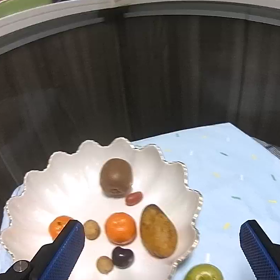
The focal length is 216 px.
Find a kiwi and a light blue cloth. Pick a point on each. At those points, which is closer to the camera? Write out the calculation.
Kiwi: at (116, 176), depth ≈ 33.2 cm
Light blue cloth: at (235, 177), depth ≈ 38.2 cm
Comparison: 33.2 < 38.2
Closer: kiwi
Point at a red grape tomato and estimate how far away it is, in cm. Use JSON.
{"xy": [134, 199], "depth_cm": 33.8}
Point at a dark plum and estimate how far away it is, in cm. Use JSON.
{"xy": [123, 257], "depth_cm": 25.4}
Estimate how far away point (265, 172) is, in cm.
38.6
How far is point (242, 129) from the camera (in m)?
0.55
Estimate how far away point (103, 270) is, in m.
0.25
